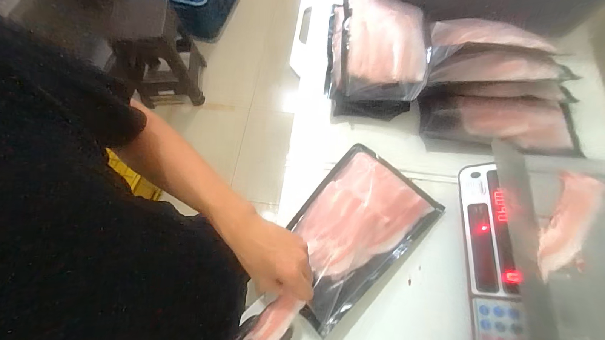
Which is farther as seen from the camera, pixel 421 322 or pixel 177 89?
pixel 177 89

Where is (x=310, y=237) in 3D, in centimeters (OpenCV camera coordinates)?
(1.3, 11.5, 49.2)

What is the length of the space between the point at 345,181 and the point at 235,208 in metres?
0.212

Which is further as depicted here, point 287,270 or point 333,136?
point 333,136

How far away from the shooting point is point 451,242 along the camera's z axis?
0.489m

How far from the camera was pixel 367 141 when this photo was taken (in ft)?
1.920

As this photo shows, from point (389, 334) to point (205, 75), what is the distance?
195.8 cm

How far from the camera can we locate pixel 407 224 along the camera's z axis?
1.655 feet

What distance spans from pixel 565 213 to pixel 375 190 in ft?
0.866

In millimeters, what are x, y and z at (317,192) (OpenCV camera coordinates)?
(26, 41, 524)

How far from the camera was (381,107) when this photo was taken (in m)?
0.575

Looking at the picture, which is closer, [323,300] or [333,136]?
[323,300]

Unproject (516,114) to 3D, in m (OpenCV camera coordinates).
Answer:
(0.415, -0.108, 0.558)

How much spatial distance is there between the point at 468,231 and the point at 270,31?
215.8cm

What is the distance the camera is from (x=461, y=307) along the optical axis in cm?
43.8

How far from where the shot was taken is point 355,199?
50.3 centimetres

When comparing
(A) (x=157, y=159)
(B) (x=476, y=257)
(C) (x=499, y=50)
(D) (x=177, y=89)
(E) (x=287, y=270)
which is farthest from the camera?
(D) (x=177, y=89)

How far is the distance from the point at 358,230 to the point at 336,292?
0.106m

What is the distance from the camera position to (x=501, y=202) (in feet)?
1.492

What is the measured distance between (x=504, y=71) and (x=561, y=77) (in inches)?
4.33

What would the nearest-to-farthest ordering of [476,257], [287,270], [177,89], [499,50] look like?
[287,270]
[476,257]
[499,50]
[177,89]

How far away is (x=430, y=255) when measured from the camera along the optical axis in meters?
0.492

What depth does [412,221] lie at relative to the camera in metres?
0.507
